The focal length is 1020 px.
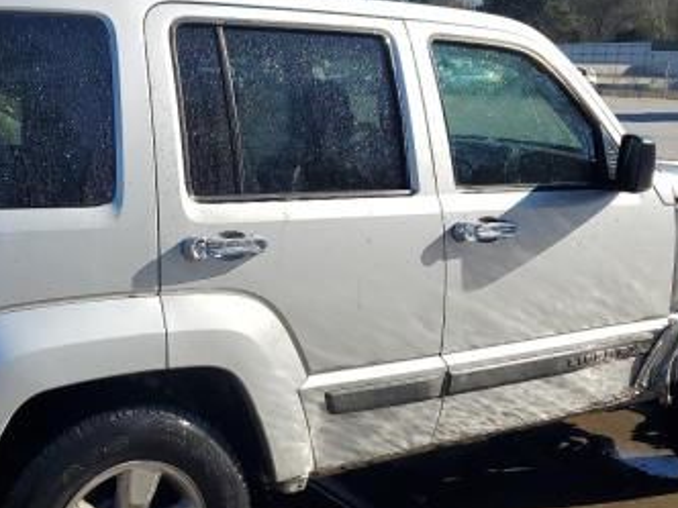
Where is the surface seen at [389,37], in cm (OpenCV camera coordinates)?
(16, -69, 336)

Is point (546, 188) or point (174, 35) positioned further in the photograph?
point (546, 188)

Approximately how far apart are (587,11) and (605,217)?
249 ft

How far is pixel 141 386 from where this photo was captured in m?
2.81

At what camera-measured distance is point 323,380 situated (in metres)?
3.12

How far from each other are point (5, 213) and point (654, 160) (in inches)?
93.9

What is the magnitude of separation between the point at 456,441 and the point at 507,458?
46.7 inches

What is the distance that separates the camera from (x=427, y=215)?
332 cm

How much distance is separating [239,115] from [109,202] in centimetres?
52

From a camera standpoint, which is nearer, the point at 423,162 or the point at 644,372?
the point at 423,162

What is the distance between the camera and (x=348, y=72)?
327 cm

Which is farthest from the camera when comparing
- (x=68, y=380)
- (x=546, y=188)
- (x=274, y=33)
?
(x=546, y=188)

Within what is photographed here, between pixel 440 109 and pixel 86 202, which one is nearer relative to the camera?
pixel 86 202

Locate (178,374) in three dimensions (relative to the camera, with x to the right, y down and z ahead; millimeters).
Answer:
(-456, 342, 2873)

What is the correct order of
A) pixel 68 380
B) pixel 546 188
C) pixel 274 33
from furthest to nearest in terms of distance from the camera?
1. pixel 546 188
2. pixel 274 33
3. pixel 68 380

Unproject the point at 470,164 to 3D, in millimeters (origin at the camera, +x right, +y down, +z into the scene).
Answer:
(436, -299, 3513)

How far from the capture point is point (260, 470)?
123 inches

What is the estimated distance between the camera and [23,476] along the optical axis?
8.35 ft

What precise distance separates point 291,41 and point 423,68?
505mm

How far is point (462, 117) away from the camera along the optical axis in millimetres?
3529

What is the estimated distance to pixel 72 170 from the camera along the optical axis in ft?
8.64

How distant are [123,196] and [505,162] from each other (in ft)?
5.00

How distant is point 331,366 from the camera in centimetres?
315
